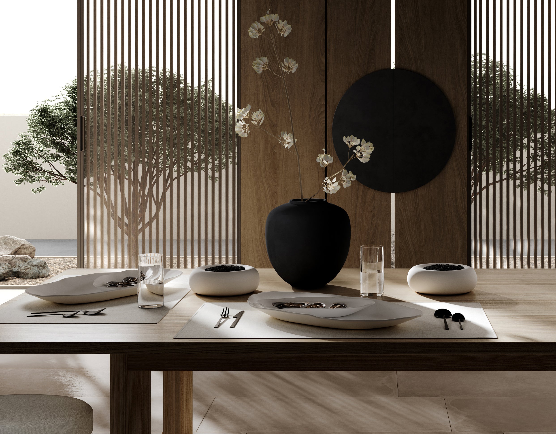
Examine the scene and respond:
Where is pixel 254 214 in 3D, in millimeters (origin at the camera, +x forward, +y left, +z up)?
(4551, 150, 16)

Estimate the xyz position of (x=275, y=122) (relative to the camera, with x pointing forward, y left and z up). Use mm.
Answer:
(4492, 14, 631)

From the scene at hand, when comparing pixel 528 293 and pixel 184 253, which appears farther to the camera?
pixel 184 253

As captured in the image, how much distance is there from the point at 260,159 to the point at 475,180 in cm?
146

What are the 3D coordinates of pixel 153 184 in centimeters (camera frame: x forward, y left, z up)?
(471, 85, 22)

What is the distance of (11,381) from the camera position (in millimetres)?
3854

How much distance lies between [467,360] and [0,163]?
11.1 meters

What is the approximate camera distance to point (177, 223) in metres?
4.76

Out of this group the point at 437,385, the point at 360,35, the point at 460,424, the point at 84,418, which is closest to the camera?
the point at 84,418

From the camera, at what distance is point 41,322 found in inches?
64.8

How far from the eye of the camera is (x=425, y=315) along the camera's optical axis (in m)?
1.65

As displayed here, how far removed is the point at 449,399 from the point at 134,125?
2.73m

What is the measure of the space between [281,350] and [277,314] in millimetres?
144

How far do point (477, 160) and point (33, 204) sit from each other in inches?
326

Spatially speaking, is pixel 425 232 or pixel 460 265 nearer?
pixel 460 265

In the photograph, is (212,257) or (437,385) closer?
(437,385)

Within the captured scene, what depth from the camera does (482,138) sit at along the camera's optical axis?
4.46m

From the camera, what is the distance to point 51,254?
9.56m

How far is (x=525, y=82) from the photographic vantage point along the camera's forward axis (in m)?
4.43

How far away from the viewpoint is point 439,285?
185 centimetres

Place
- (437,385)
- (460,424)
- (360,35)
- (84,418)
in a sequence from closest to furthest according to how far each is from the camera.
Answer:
(84,418)
(460,424)
(437,385)
(360,35)

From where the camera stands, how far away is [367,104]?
4.41m

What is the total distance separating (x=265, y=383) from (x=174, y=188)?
1592mm
